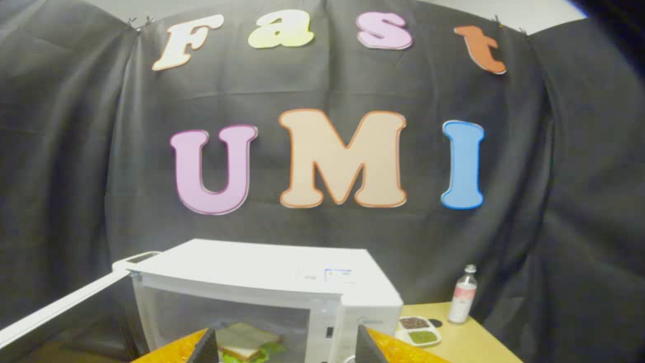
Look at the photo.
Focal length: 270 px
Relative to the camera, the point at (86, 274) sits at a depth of 23.4 inches.
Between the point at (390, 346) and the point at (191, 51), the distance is 43.4 inches.
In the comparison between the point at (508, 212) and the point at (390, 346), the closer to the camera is the point at (390, 346).
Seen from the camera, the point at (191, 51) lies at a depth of 31.8 inches.
